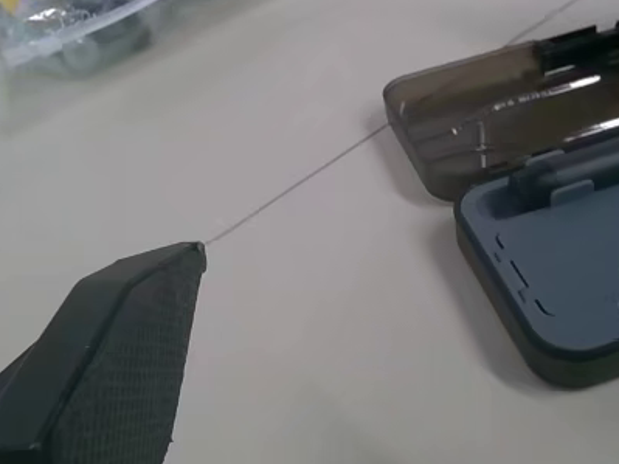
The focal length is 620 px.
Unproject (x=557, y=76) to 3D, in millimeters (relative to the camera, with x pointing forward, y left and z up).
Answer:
(279, -118, 74)

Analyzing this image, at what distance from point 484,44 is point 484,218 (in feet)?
0.532

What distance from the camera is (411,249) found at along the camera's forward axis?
0.759 feet

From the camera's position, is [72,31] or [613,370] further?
[72,31]

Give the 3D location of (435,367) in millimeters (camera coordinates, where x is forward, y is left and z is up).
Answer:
(190, -40, -42)

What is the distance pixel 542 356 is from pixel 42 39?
31.3 centimetres

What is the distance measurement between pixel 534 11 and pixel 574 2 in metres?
0.025

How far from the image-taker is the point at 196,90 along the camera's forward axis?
380 mm

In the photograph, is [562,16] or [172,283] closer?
[172,283]

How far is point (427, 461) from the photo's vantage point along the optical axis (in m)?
0.168

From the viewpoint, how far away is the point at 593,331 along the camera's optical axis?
169mm

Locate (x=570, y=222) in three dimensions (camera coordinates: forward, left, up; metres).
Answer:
(0.199, -0.088, 0.003)

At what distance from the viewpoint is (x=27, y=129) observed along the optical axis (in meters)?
0.393

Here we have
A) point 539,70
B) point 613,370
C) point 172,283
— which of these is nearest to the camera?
point 172,283

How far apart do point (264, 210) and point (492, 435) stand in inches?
5.53

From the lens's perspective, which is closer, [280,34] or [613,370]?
[613,370]

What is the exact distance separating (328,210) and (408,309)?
6.7 cm

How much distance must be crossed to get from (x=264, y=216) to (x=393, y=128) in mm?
75

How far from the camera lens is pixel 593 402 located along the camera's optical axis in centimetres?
16.9

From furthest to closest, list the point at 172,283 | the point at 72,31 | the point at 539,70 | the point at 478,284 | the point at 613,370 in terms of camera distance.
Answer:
the point at 72,31 > the point at 539,70 > the point at 478,284 > the point at 613,370 > the point at 172,283

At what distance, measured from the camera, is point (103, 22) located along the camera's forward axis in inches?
14.09

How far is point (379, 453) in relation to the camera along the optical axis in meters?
0.173

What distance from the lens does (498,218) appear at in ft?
0.682
